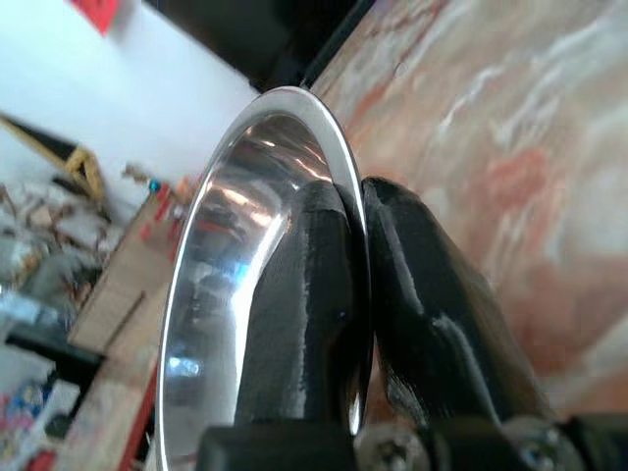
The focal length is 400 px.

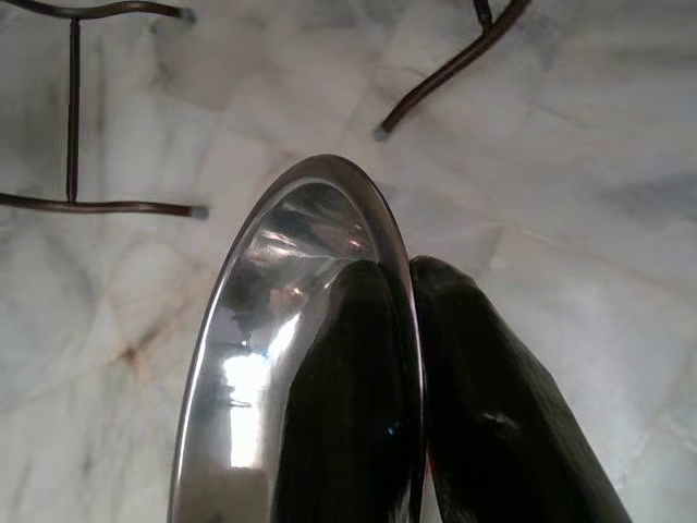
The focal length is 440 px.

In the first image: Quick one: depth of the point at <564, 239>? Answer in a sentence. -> The point at <564, 239> appears at a camera distance of 154 millimeters.
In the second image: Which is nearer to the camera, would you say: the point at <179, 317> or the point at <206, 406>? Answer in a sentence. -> Between the point at <179, 317> and the point at <206, 406>, the one more in the foreground is the point at <206, 406>.
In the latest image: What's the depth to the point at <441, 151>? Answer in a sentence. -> The camera sees the point at <441, 151> at a depth of 721 millimeters.
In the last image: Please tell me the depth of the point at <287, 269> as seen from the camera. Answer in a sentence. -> The point at <287, 269> has a depth from the camera of 200 millimeters.
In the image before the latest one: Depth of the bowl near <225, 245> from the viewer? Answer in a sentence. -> The camera is separated from the bowl near <225, 245> by 208 millimeters.
